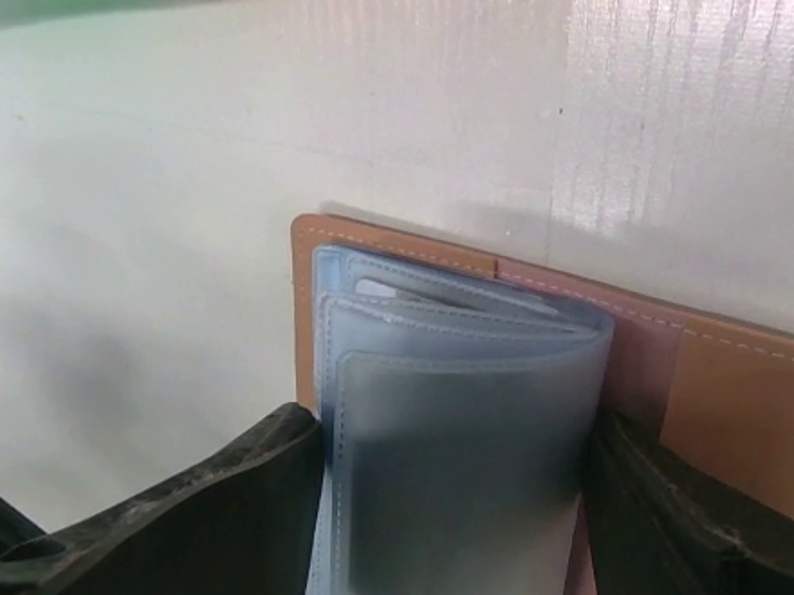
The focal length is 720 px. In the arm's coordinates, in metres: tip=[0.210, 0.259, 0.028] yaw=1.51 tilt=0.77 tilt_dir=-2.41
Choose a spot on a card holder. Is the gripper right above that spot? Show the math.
Card holder: at (457, 383)
Where the gripper would land: (457, 430)
Error right in the image ≈ 0.013 m
Error up in the image ≈ 0.021 m
Image right, in the arm's axes = (cos(yaw), sin(yaw)) = (cos(1.51), sin(1.51)) = (0.061, 0.998)
Image up, in the arm's axes = (-sin(yaw), cos(yaw)) = (-0.998, 0.061)
Move = error right × image right + error up × image up = 0.013 × (0.061, 0.998) + 0.021 × (-0.998, 0.061) = (-0.020, 0.014) m
Goal = tip + move = (0.210, 0.259) + (-0.020, 0.014) = (0.190, 0.273) m
Length of the move = √((-0.020)² + 0.014²) = 0.024 m
Lined up (within 0.02 m)? 0.024 ≥ 0.02, so no
